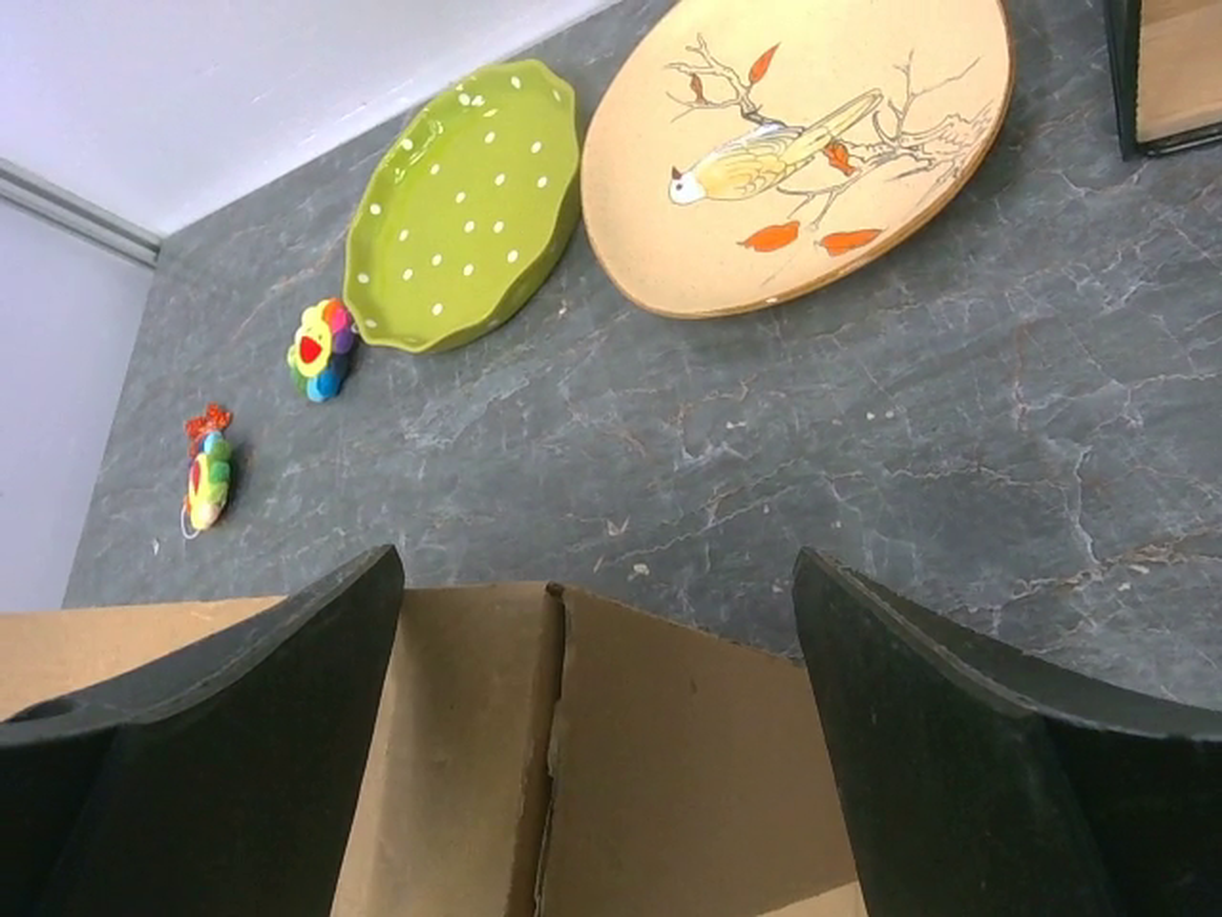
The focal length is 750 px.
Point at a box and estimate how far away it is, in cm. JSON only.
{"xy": [583, 755], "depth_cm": 12.5}
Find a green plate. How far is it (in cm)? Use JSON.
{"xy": [464, 220], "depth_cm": 46.1}
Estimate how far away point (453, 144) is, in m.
0.491
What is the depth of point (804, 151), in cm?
33.3
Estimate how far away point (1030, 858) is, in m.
0.069
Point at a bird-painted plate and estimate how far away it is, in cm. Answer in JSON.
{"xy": [774, 142], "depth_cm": 34.5}
